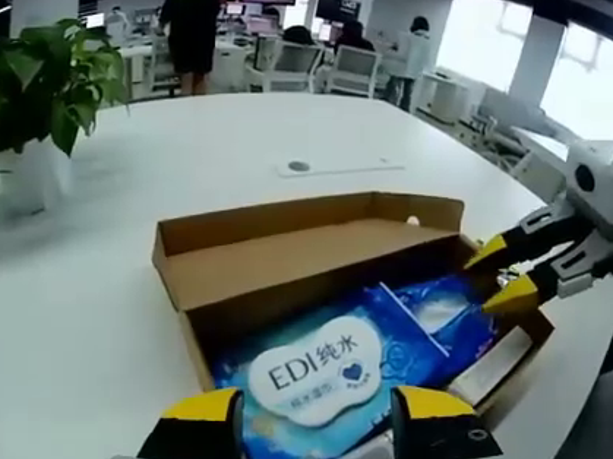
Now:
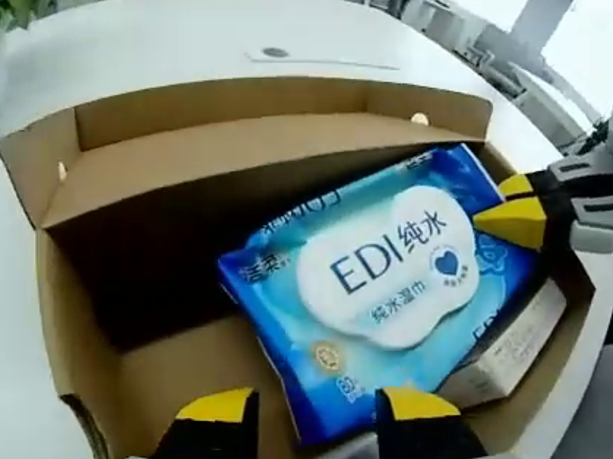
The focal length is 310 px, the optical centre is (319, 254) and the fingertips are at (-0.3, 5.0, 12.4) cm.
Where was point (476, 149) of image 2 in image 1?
[454, 240]
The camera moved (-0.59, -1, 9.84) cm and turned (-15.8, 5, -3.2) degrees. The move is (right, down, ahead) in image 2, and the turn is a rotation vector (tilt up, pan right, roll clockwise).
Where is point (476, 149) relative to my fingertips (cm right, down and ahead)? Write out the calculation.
In image 1: (454, 240)
Lens distortion: too large to triangulate
Depth by eye ≈ 21.4 cm
Right of the camera ≈ 12.4 cm
Down from the camera ≈ -8.3 cm
Offset = (right, down, depth) - fingertips = (12.4, -8.3, 21.4) - (-0.3, 5.0, 12.4) = (12.7, -13.3, 9.0) cm
Between the fingers? no
